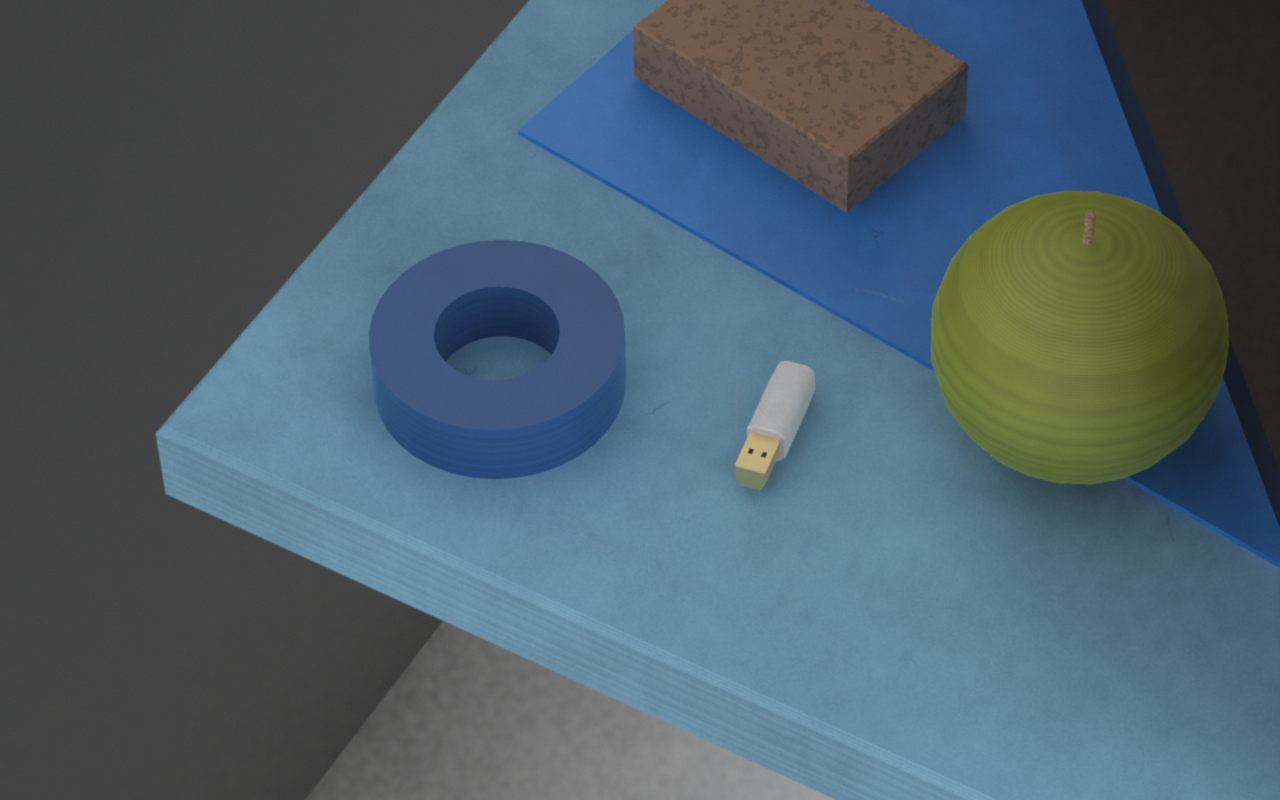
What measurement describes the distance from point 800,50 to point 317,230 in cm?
78.7

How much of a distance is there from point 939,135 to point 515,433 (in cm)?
16.2

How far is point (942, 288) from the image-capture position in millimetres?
980

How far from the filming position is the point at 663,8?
3.560ft

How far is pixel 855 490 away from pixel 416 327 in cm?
11.9

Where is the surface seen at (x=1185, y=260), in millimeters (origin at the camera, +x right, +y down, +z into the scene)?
(132, -34, 966)

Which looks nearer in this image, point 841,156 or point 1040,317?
point 1040,317

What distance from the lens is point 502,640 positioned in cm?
100.1

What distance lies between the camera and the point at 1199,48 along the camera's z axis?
1079 mm

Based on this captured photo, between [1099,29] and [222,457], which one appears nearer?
[222,457]

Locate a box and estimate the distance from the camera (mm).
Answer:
(805, 85), 1064 mm

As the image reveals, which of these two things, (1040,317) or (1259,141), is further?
(1259,141)

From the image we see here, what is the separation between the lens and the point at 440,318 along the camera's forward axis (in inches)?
40.07

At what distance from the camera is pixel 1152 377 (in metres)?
0.954

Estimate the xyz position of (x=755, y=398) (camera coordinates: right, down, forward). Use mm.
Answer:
(30, 0, 1022)

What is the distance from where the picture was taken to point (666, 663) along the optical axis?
3.178 feet

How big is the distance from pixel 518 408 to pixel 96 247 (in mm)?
692

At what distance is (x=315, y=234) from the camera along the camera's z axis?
6.023 ft
